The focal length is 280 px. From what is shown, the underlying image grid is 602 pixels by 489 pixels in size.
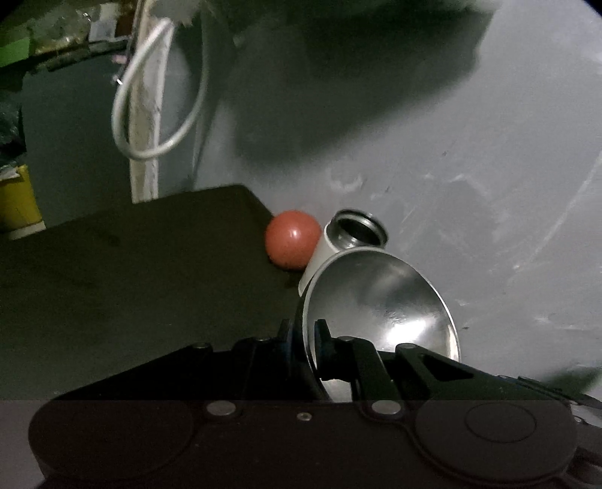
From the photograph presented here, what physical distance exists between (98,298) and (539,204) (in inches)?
15.87

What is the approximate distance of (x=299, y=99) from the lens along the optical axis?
1.021ft

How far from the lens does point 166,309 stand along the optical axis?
250mm

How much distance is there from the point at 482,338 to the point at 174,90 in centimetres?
63.6

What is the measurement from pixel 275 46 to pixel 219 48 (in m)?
0.119

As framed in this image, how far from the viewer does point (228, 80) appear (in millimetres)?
411

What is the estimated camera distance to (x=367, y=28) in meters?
0.209

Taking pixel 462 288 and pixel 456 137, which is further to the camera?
pixel 462 288

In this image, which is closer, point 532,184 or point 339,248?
point 532,184

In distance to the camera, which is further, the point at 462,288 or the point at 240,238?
the point at 240,238

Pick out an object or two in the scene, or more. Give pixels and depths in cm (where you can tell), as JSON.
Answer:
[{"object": "dark table", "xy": [132, 271], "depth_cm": 26.4}, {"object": "scuffed grey wall", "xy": [470, 151], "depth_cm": 19.0}, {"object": "metal bowl", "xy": [380, 305], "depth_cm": 18.5}, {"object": "red ball", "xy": [292, 240], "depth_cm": 30.2}, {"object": "white canister", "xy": [339, 245]}]

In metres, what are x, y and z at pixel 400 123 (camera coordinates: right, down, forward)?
(0.089, -0.125, 0.230)

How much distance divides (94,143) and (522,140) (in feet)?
3.355

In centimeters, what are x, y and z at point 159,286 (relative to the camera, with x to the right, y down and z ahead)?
(-15.1, 3.0, 26.4)

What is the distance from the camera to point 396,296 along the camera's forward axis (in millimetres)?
187

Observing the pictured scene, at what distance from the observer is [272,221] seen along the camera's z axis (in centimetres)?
31.8

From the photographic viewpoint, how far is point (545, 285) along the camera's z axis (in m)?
0.166

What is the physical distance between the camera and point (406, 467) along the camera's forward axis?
41 mm
